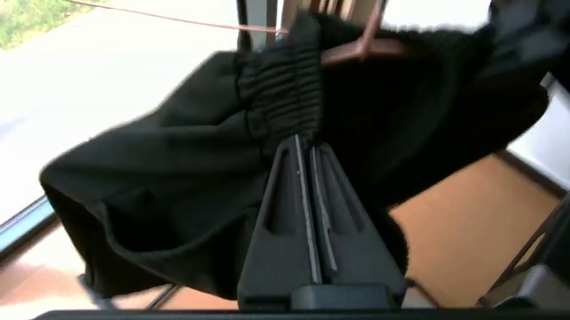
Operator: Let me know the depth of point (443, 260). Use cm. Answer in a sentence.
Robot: It's about 122 cm away.
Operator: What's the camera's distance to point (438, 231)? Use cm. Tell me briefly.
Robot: Maybe 127 cm.
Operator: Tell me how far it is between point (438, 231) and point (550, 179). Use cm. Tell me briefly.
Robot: Approximately 58 cm.
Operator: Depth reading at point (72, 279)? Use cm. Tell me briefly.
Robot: 112 cm or so.
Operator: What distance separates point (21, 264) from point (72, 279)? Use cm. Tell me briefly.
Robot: Estimated: 22 cm.
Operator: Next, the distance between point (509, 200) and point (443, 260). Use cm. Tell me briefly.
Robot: Around 47 cm, point to point.
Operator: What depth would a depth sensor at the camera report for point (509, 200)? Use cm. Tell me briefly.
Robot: 135 cm.
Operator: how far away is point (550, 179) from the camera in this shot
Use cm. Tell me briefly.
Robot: About 130 cm.
